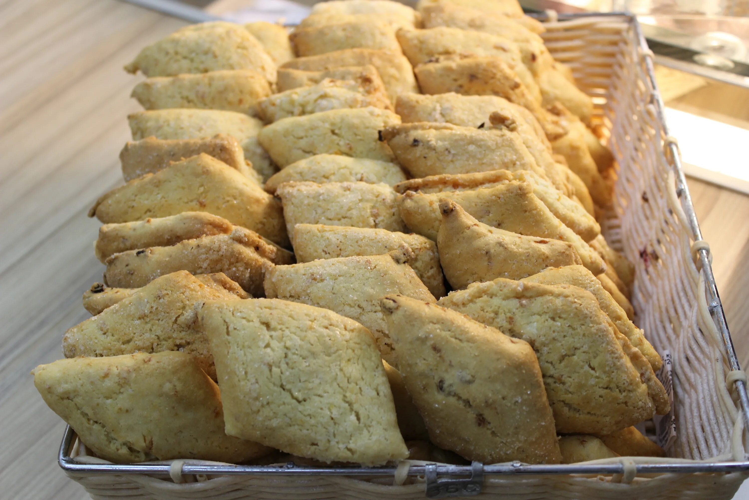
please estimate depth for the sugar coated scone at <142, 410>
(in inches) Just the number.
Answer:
15.0
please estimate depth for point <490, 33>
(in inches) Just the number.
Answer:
21.6
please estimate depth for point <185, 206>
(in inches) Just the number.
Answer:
17.7
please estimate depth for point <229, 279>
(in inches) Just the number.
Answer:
16.3
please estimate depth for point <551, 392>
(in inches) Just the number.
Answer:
15.2
